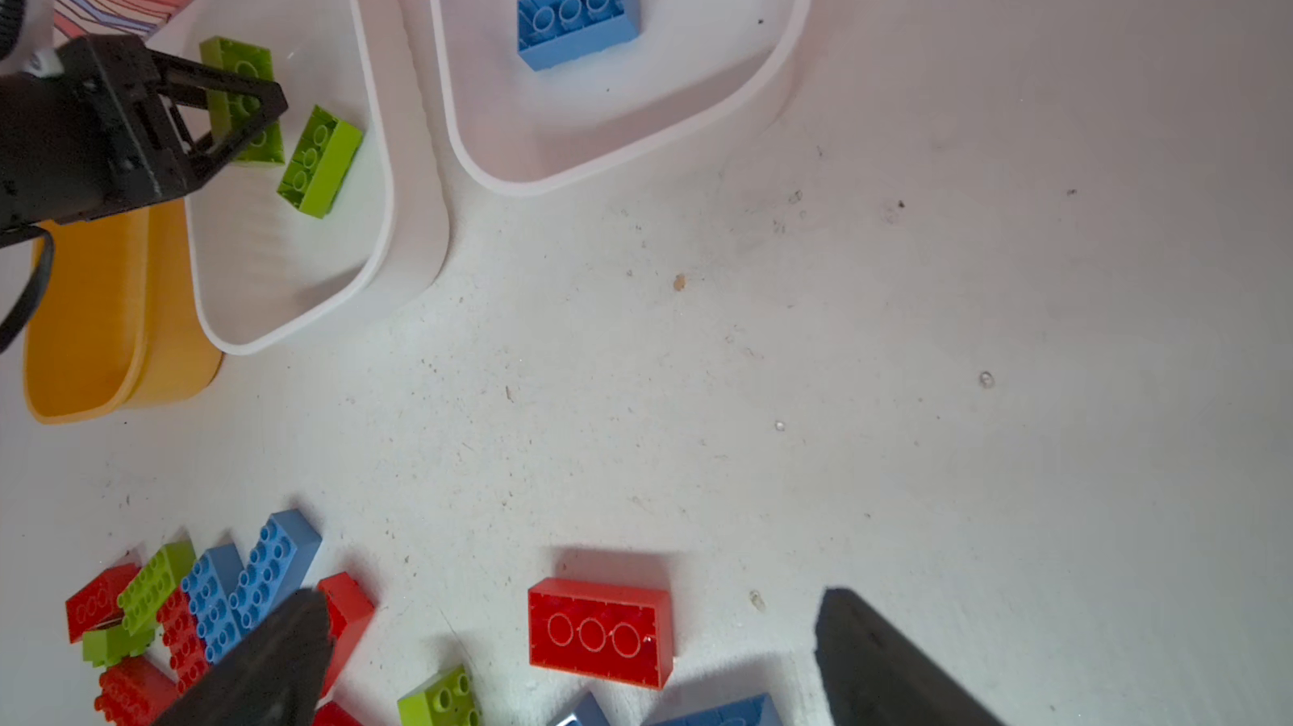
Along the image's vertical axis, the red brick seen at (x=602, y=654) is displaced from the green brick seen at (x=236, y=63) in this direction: down.
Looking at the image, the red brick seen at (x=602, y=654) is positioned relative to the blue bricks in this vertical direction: down.
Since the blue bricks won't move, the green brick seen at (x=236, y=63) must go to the right in the image to meet it.
